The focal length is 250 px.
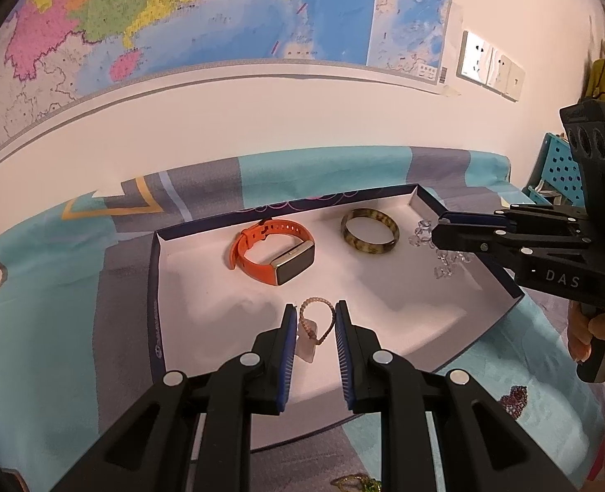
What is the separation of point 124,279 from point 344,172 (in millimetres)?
288

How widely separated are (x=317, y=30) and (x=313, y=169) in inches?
6.88

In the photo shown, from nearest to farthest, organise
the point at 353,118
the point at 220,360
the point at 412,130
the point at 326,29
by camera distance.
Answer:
the point at 220,360
the point at 326,29
the point at 353,118
the point at 412,130

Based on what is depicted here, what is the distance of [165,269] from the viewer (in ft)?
0.663

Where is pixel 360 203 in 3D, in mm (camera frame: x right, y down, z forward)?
(64, -47, 273)

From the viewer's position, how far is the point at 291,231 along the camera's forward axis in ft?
0.793

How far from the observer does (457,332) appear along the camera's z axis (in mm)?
177

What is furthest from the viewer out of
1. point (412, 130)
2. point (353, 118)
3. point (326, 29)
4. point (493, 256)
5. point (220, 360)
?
point (412, 130)

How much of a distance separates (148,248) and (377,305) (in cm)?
22.2

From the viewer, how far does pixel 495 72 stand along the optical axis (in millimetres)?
284

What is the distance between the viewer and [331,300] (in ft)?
0.649

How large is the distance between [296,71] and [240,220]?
0.583 feet

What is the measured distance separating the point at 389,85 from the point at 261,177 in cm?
21.3

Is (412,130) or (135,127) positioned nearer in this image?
(135,127)

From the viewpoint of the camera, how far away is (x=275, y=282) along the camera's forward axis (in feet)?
0.653

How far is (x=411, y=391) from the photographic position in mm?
60

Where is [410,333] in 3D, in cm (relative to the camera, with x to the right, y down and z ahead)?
(8.4, 6.9, 17.8)

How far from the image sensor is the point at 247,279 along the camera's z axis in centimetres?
20.6

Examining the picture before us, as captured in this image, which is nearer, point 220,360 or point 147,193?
point 220,360

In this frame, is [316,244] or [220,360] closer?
[220,360]

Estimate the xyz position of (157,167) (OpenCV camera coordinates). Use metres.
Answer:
(-0.169, -0.090, 0.251)

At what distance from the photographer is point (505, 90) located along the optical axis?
320 mm

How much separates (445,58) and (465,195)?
222mm
